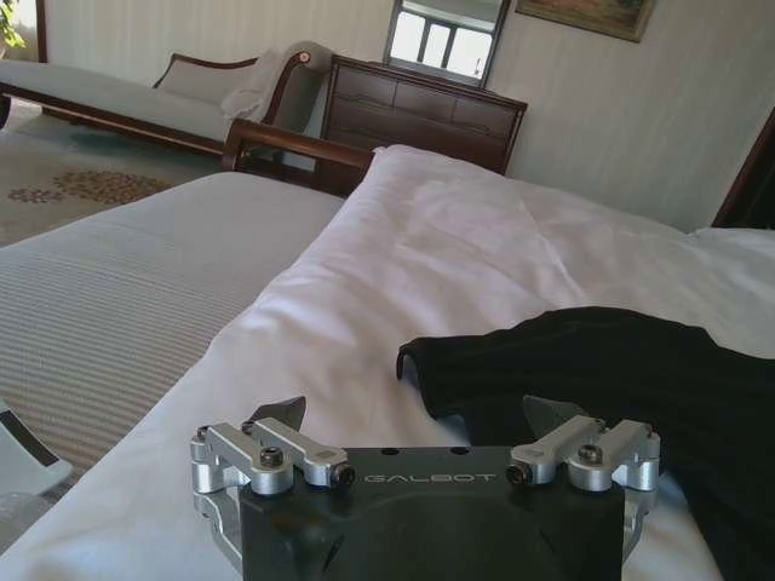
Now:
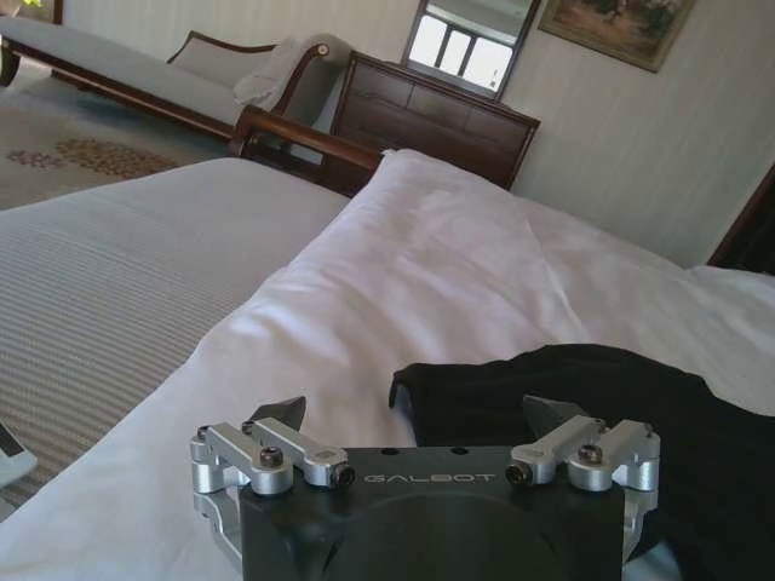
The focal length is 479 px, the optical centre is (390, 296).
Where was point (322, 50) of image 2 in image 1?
[304, 57]
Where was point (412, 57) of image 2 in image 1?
[393, 54]
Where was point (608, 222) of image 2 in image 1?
[606, 196]
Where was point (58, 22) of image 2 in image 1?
[44, 60]
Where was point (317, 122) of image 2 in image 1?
[307, 129]
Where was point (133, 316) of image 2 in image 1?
[147, 329]
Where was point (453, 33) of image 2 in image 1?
[432, 26]
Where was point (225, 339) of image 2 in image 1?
[237, 333]
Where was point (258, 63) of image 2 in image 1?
[242, 78]
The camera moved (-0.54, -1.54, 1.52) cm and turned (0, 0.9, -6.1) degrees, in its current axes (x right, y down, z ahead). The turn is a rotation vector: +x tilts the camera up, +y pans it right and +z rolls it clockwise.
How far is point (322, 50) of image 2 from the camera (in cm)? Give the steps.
In image 1: (304, 57)
Lens distortion: small
With the camera's turn undone = (304, 57) rotated by (0, -0.9, 6.1) degrees = (322, 48)
Shift in y = 48 − 50 = -2 px, too small to triangulate
Depth by eye ≈ 249.1 cm
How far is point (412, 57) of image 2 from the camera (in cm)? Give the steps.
In image 1: (393, 54)
Lens distortion: small
With the camera's turn undone = (393, 54) rotated by (0, -0.9, 6.1) degrees = (411, 55)
Shift in y = 55 − 57 = -2 px, too small to triangulate
Depth by eye ≈ 309.6 cm
